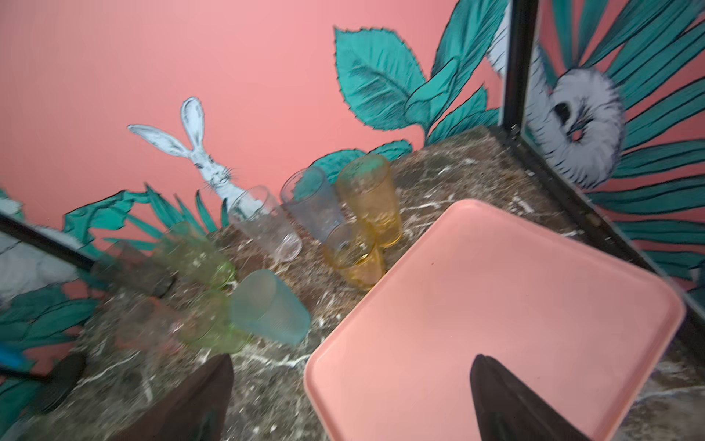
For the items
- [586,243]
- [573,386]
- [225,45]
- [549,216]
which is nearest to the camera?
[573,386]

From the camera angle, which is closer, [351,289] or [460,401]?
[460,401]

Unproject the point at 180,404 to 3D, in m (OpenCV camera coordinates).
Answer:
(-0.048, 0.046, 0.070)

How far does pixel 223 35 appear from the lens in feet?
1.38

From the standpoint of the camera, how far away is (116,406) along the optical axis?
468 millimetres

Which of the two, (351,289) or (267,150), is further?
(267,150)

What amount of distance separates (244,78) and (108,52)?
0.22 metres

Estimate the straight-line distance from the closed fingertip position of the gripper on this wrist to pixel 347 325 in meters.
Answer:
0.30

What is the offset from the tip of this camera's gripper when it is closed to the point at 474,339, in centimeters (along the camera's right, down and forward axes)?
(15.9, 8.0, 21.7)

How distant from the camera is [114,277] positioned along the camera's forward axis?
52.3cm

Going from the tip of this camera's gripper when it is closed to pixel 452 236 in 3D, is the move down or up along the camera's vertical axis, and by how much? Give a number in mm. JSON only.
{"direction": "up", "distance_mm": 37}

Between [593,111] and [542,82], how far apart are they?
12.1 centimetres

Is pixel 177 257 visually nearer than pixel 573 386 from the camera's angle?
No

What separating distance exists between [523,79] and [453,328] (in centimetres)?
45.2

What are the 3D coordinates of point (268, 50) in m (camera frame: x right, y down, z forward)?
(-0.142, -0.295, 0.437)

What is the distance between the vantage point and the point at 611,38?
0.973ft

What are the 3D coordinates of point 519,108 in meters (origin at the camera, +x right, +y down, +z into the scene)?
(0.347, -0.228, 0.503)

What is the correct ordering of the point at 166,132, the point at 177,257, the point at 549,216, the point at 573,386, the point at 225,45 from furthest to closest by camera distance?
the point at 166,132 > the point at 177,257 > the point at 225,45 > the point at 549,216 > the point at 573,386

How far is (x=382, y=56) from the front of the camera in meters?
0.46

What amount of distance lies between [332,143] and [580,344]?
512 mm

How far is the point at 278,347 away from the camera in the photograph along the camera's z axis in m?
0.41

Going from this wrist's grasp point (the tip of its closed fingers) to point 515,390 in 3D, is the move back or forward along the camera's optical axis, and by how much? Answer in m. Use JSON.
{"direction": "back", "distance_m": 0.025}

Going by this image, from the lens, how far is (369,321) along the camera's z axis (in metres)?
0.38

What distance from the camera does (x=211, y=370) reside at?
8.4 centimetres

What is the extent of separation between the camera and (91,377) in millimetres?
544

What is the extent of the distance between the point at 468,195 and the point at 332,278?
0.922ft

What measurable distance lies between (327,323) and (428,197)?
11.13 inches
